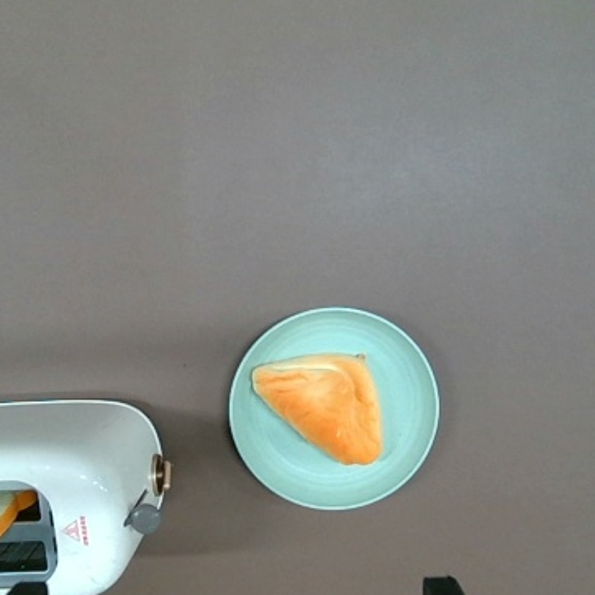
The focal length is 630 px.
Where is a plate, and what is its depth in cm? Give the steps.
Pixel: (407, 438)
Edge pixels: (228, 408), (438, 408)
Apparent span = 438 - 228 = 210 px
Real span: about 20.3 cm
Depth = focal length * real span / apparent span = 630 * 20.3 / 210 = 60.9 cm
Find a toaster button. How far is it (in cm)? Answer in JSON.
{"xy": [141, 518], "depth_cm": 49.8}
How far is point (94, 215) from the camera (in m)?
0.600
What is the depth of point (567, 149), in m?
0.583
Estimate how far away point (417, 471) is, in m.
0.638
